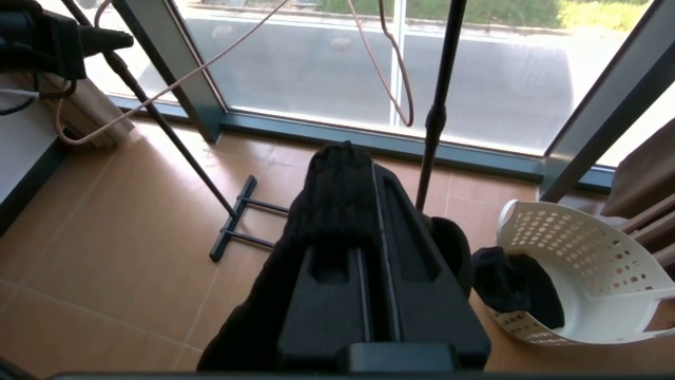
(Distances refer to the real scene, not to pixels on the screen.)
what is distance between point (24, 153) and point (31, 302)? 72 centimeters
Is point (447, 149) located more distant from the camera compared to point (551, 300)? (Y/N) Y
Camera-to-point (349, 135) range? 154 centimeters
